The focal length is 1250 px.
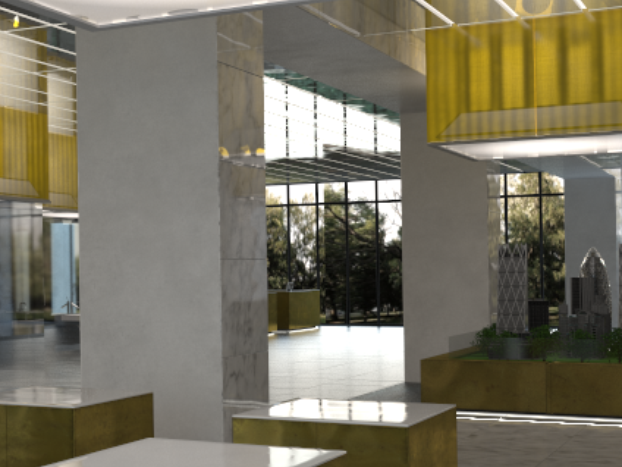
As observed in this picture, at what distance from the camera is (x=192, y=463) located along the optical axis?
7.09 metres

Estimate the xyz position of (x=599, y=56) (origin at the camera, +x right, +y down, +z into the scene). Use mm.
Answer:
(3920, -2507, 19708)

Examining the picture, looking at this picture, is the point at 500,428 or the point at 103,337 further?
the point at 500,428

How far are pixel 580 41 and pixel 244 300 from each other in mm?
8397

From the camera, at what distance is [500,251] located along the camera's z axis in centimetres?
2280

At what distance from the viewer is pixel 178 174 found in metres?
13.1

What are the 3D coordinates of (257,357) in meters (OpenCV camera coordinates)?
(-0.59, 1.34, 13.85)

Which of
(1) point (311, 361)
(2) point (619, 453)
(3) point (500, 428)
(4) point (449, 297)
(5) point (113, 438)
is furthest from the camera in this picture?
(1) point (311, 361)

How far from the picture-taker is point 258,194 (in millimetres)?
14021

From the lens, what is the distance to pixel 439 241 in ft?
86.4

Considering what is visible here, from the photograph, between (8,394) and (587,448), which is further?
(587,448)

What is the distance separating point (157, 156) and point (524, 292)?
10.8 metres

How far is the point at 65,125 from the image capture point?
30568mm

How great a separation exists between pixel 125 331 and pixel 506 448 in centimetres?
576

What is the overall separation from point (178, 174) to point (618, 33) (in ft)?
29.0

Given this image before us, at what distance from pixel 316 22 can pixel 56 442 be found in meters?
8.08

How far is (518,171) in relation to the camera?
50.7 meters

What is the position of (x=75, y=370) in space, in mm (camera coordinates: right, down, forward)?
(-5277, 3140, 28374)

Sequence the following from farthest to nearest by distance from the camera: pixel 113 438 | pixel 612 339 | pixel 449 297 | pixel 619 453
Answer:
pixel 449 297 → pixel 612 339 → pixel 619 453 → pixel 113 438

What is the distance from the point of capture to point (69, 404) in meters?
10.1

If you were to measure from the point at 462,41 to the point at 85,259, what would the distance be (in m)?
8.84

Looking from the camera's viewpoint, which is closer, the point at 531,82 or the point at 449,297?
the point at 531,82

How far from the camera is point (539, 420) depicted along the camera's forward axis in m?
20.0
